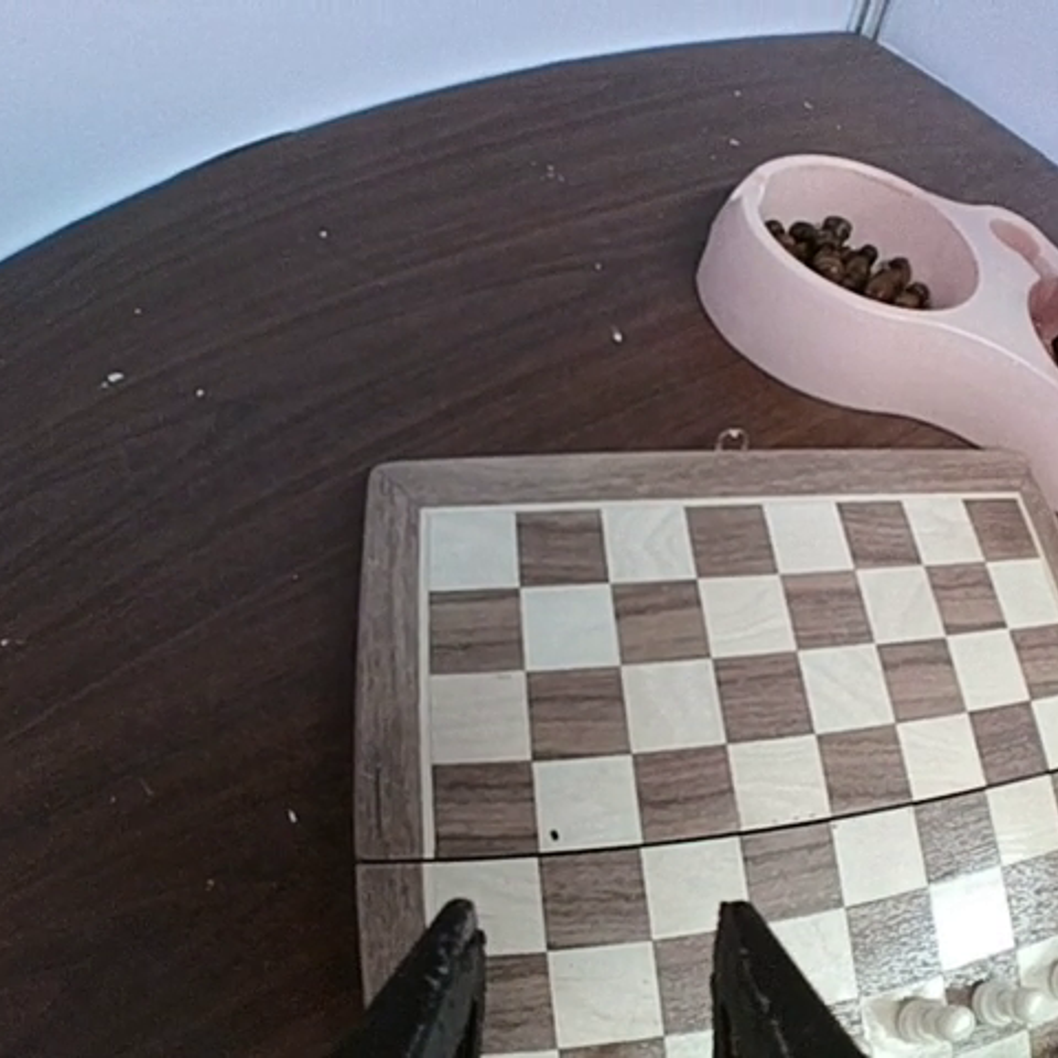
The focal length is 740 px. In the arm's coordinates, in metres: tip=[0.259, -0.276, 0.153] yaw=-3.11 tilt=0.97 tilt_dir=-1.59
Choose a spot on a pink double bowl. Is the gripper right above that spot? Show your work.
Pink double bowl: pixel (962, 364)
Where the gripper would land: (564, 946)
Error right in the picture ≈ 0.175 m
Error up in the picture ≈ 0.233 m
Picture right, in the arm's axes = (cos(yaw), sin(yaw)) = (cos(-3.11), sin(-3.11)) = (-1.000, -0.032)
Picture up, in the arm's axes = (-sin(yaw), cos(yaw)) = (0.032, -1.000)
Move = error right · picture right + error up · picture up = 0.175 · (-1.000, -0.032) + 0.233 · (0.032, -1.000) = (-0.168, -0.239) m
New position = tip + move = (0.259, -0.276) + (-0.168, -0.239) = (0.091, -0.515) m
Distance to move = √((-0.168)² + (-0.239)²) = 0.292 m
Lined up (within 0.02 m)? 0.292 ≥ 0.02, so no
